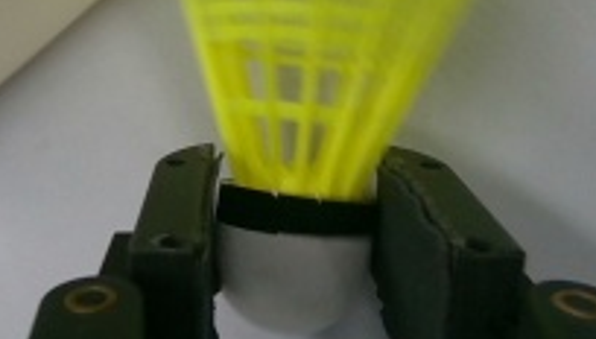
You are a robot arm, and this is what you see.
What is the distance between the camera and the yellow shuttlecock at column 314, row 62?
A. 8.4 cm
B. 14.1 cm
A
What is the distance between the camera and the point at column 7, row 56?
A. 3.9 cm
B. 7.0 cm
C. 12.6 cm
C
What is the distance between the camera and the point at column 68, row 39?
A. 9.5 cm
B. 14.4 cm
B
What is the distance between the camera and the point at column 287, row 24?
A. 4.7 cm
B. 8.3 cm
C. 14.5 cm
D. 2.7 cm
B
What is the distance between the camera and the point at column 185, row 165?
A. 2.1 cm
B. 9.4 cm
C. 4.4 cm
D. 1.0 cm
B
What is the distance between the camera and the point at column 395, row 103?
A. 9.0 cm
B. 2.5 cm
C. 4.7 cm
A
